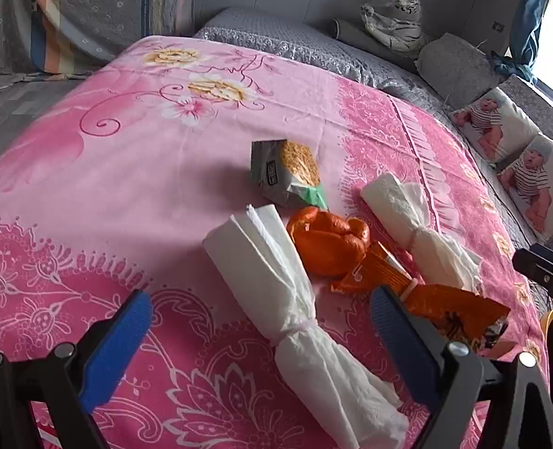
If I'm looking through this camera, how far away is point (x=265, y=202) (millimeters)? ~245 millimeters
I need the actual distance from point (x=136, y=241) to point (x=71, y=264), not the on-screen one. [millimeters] ~52 millimeters
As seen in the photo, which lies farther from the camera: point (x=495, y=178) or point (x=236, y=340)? point (x=495, y=178)
